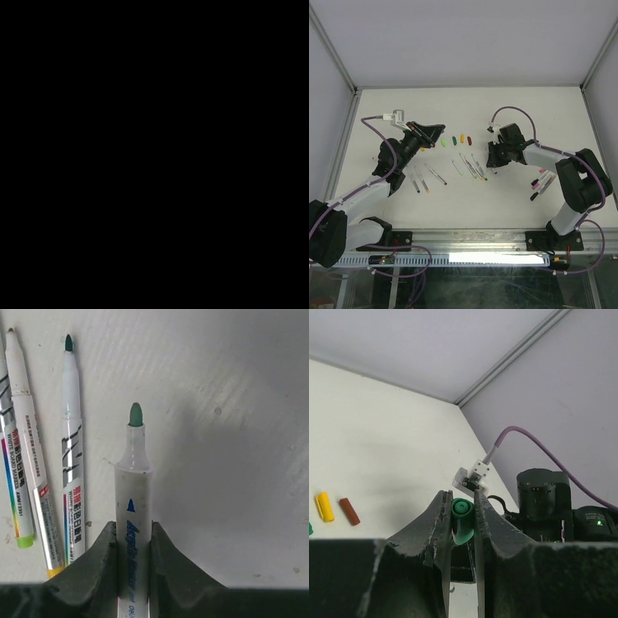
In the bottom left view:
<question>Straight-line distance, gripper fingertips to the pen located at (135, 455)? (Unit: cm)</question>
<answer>approx 5.0 cm</answer>
